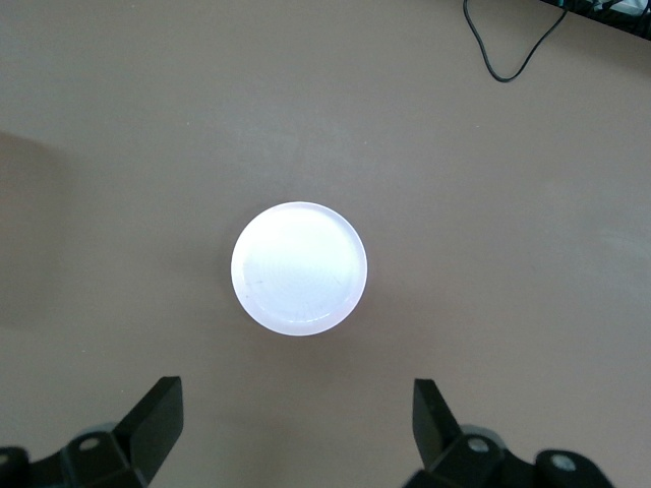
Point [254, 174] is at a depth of 53.8 centimetres.
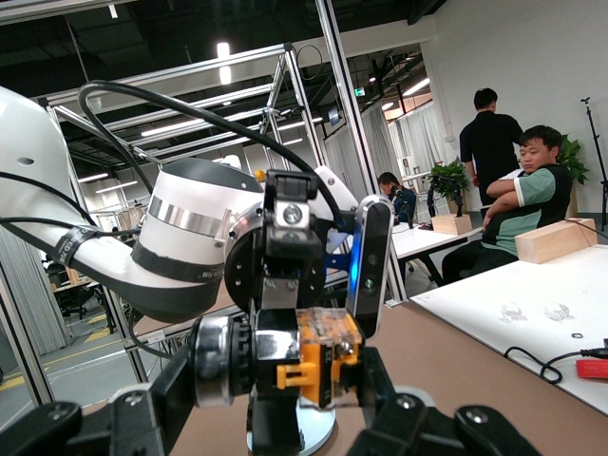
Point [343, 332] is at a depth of 14.5 centimetres.
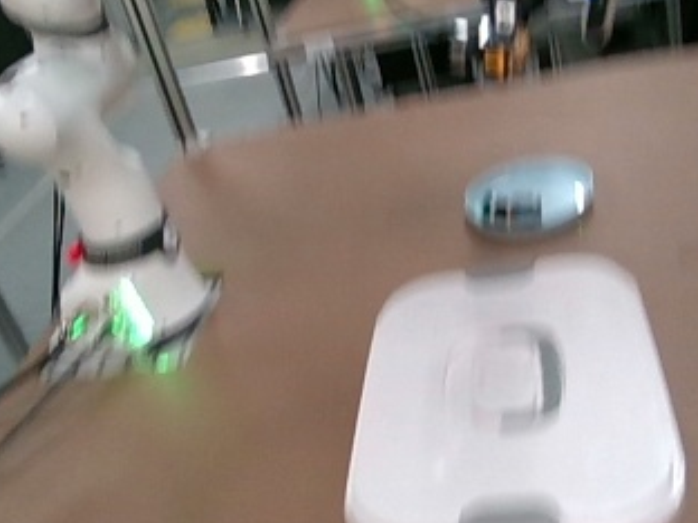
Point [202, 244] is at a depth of 139.5 centimetres.
